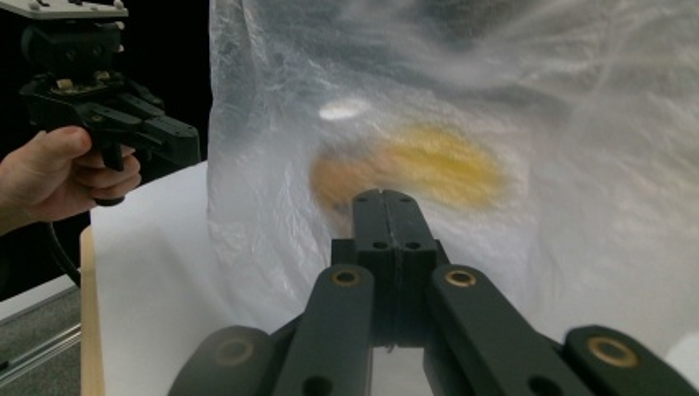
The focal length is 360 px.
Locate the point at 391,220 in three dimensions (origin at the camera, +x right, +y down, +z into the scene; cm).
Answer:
(1.1, 0.6, 9.3)

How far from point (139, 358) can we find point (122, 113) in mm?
193

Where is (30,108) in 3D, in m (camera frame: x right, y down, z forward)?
(-0.222, -0.062, 0.249)

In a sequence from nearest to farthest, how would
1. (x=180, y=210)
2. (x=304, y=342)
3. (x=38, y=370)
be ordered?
(x=304, y=342) → (x=180, y=210) → (x=38, y=370)

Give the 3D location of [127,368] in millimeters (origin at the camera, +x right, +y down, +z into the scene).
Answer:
(-174, 135, 280)

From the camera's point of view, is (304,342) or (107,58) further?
(107,58)

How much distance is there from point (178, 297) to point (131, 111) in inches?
6.79

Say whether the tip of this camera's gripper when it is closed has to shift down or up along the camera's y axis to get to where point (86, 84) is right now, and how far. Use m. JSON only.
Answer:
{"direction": "up", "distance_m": 0.090}

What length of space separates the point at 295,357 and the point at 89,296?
40.5cm

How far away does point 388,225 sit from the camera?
0.301ft

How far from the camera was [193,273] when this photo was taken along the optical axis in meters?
0.36

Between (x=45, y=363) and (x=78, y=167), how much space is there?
1.29 meters

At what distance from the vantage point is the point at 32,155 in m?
0.26

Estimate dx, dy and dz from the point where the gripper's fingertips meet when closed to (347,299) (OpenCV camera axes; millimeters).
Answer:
(-9, 12, -48)

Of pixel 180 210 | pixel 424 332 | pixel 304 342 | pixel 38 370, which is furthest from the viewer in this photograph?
pixel 38 370

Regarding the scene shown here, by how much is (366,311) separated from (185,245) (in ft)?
1.28

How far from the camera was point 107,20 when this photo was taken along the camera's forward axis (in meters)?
0.26

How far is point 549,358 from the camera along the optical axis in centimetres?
4.9

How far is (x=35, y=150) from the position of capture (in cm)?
25.6

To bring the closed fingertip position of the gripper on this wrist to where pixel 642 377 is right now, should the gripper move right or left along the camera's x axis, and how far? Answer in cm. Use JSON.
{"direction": "right", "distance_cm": 3.0}

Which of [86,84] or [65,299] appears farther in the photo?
[65,299]

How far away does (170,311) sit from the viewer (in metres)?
0.32

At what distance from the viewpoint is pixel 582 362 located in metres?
0.05

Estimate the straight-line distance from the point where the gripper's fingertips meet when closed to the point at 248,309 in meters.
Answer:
0.23

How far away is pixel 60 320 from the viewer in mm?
1295

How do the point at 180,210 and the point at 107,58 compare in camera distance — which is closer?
the point at 107,58
